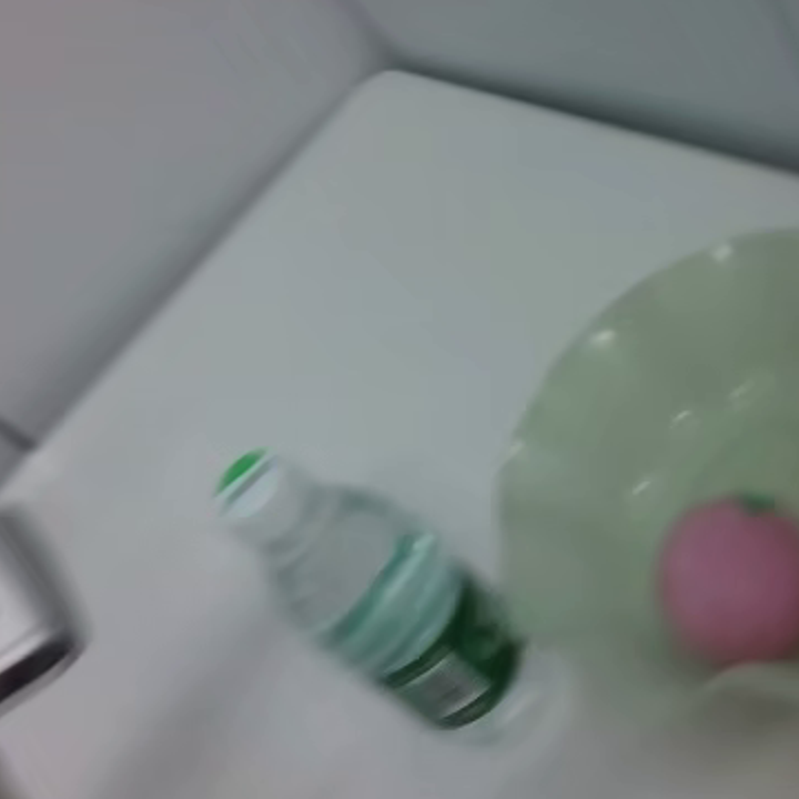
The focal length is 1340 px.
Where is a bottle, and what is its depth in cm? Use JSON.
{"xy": [382, 598], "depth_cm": 49.6}
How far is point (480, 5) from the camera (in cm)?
79.3
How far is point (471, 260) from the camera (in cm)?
77.3
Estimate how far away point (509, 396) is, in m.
0.690
